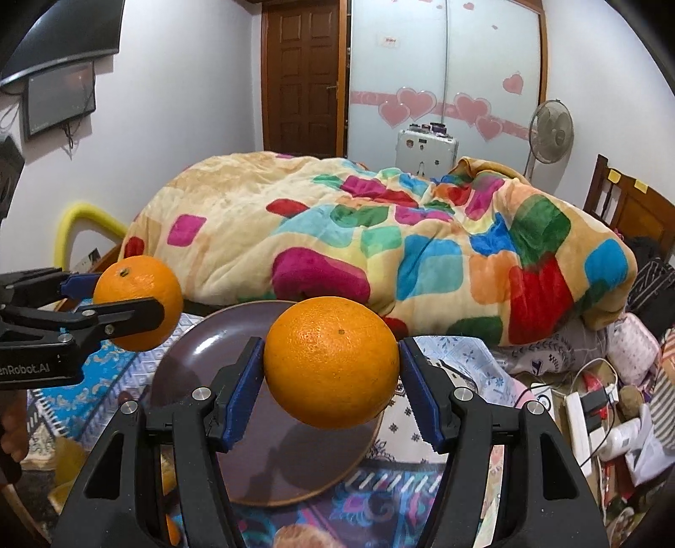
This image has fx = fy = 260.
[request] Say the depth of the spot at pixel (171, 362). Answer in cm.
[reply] 19.9 centimeters
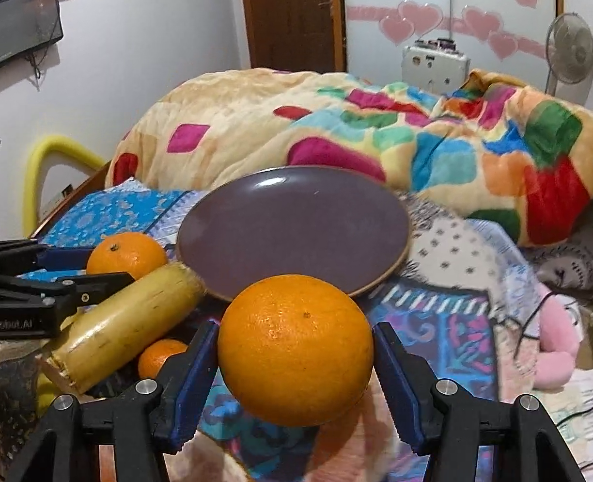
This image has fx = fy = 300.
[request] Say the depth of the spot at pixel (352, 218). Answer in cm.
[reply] 26.0 centimeters
